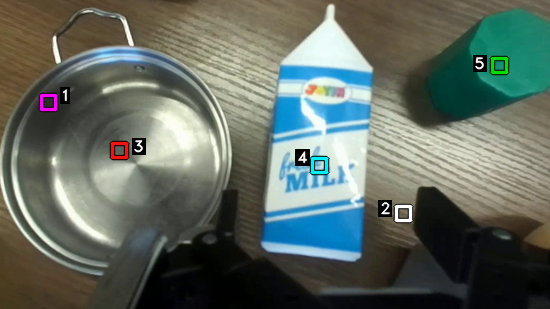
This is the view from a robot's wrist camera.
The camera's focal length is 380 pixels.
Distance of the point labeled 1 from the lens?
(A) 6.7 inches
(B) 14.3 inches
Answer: A
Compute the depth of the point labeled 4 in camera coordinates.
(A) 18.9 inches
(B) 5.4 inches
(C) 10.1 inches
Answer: B
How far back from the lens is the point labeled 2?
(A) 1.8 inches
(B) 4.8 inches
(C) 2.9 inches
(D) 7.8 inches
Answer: D
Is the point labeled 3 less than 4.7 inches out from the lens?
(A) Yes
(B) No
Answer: B
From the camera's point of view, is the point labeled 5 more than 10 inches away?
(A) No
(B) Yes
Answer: A
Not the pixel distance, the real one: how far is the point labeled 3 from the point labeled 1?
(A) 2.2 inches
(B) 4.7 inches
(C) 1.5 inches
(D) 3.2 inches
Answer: C
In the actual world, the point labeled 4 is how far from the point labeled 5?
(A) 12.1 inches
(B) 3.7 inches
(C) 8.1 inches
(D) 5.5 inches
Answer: B
